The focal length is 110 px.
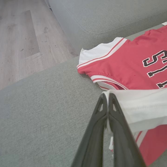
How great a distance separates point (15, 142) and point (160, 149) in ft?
0.79

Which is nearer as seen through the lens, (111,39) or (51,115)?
(51,115)

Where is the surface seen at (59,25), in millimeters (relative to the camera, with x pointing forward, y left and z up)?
(1324, 253, 629)

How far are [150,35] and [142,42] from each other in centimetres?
3.5

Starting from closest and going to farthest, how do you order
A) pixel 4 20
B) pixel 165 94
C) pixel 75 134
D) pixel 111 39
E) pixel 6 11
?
pixel 165 94 → pixel 75 134 → pixel 111 39 → pixel 4 20 → pixel 6 11

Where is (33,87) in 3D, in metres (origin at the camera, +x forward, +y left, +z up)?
(0.298, 0.118, -0.010)

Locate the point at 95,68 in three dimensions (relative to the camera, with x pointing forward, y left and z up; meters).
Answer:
(0.251, -0.026, 0.033)

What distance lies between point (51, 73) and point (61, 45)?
82.2cm

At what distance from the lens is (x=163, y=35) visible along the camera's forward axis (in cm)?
26.9

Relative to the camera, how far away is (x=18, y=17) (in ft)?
5.64

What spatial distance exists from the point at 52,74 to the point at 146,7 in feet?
1.63

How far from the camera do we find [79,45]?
58.7 centimetres

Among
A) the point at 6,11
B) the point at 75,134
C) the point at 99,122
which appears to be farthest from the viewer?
the point at 6,11

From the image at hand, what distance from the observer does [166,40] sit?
0.848ft

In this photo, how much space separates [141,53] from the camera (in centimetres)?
25.2

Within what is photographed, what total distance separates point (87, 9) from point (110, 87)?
19.52 inches

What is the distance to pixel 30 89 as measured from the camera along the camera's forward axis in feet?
0.97

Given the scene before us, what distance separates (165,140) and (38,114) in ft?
0.74

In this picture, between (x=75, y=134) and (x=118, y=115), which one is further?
(x=75, y=134)

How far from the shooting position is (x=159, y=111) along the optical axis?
103mm

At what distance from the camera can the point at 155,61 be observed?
0.22 meters

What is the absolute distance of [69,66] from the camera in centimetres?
31.9

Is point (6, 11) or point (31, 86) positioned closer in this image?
point (31, 86)
